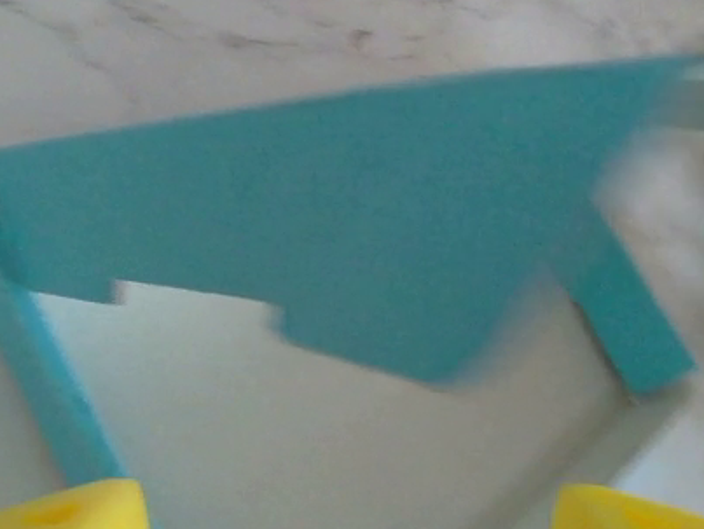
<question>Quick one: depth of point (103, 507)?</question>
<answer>8.0 centimeters</answer>
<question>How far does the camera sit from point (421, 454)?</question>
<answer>19.7 centimeters</answer>
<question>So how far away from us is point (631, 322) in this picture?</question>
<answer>26.2 centimeters</answer>
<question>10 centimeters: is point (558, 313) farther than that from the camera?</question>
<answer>Yes</answer>
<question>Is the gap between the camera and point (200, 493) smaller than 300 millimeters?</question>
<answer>Yes</answer>
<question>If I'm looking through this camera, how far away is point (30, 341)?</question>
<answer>13.4 centimeters</answer>
